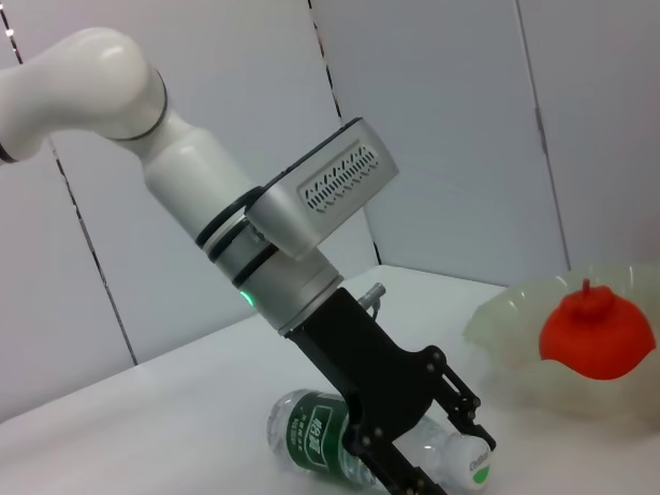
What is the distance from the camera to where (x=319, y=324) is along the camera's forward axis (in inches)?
15.54

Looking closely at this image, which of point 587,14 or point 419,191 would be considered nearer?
point 587,14

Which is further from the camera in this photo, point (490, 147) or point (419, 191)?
point (419, 191)

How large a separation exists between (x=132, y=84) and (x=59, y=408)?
557mm

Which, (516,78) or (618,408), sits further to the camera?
(516,78)

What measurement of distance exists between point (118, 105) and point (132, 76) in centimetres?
2.0

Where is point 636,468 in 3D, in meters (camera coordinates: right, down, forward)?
(0.197, 0.142, 0.418)

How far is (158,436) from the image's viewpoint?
66.3 cm

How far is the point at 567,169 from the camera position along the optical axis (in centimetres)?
64.8

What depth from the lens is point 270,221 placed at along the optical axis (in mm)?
365

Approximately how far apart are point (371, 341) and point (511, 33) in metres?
0.398

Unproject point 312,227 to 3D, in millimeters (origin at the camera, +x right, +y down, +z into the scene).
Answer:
(-10, -11, 363)

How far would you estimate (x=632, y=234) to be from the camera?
609mm

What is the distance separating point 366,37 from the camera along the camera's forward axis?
86.3 centimetres

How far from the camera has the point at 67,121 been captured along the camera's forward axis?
41.6cm

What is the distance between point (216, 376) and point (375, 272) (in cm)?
33.8

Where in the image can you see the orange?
[592, 331]

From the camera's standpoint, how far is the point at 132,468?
0.613 metres
